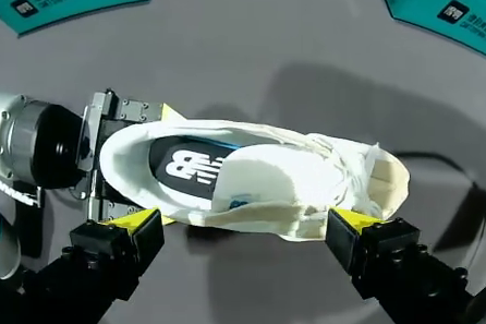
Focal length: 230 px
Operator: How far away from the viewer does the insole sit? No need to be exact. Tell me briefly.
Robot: Close to 0.21 m.
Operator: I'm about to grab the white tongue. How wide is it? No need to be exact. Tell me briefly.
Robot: I'd estimate 0.04 m.
